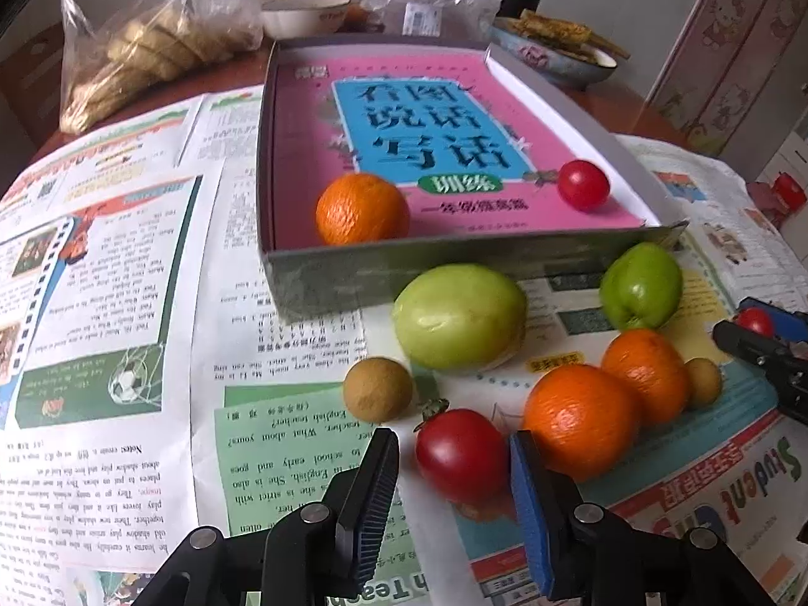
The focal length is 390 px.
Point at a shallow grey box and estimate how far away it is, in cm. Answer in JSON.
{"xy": [465, 250], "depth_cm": 14.7}
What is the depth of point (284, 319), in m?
0.151
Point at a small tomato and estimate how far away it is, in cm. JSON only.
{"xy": [582, 184], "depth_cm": 19.9}
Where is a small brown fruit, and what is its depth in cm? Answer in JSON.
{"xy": [704, 380], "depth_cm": 15.8}
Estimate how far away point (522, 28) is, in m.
0.367
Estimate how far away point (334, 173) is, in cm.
19.2
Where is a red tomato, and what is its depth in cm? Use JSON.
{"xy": [463, 454], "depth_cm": 11.2}
